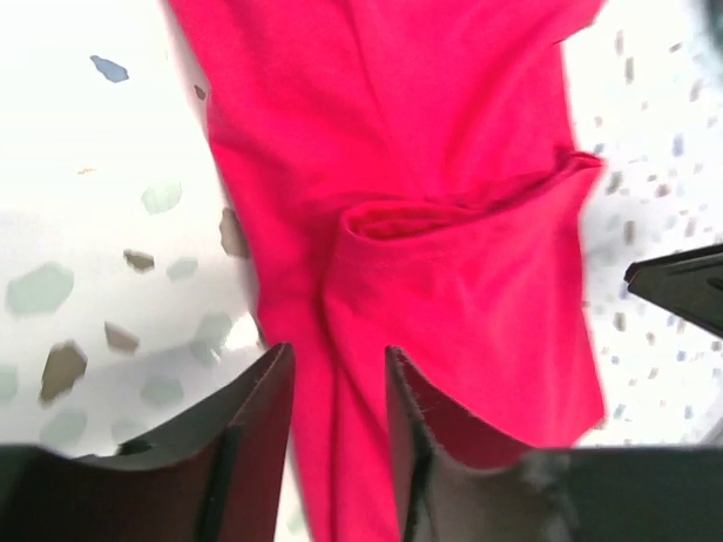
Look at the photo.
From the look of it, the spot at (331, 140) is 0.183m from the camera.
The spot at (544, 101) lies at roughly 0.248m from the camera.
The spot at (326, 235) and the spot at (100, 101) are 0.091m apart.
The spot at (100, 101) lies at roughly 0.148m from the camera.
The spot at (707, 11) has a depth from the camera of 0.389m.
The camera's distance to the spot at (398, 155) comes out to 0.195m.
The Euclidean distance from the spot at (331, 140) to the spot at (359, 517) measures 0.171m.
